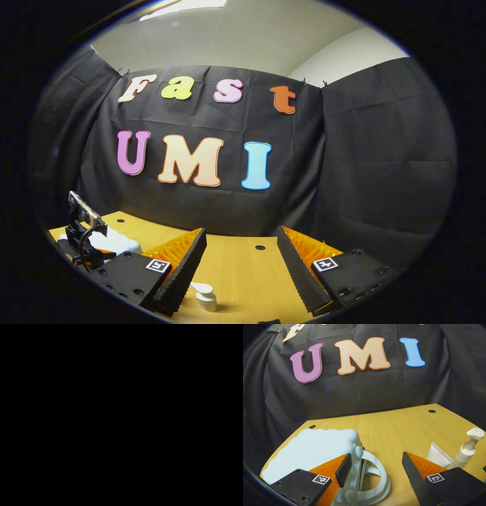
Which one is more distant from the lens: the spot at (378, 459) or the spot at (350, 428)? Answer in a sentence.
Of the spot at (378, 459) and the spot at (350, 428), the more remote from the camera is the spot at (350, 428).
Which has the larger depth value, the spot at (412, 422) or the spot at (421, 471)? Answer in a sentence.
Of the spot at (412, 422) and the spot at (421, 471), the more remote from the camera is the spot at (412, 422).
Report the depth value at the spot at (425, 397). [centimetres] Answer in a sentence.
The spot at (425, 397) is at a depth of 67.6cm.
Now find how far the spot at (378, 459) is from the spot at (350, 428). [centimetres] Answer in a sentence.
Between the spot at (350, 428) and the spot at (378, 459), the distance is 28.9cm.
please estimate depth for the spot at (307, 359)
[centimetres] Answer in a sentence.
The estimated depth of the spot at (307, 359) from the camera is 52.6cm.
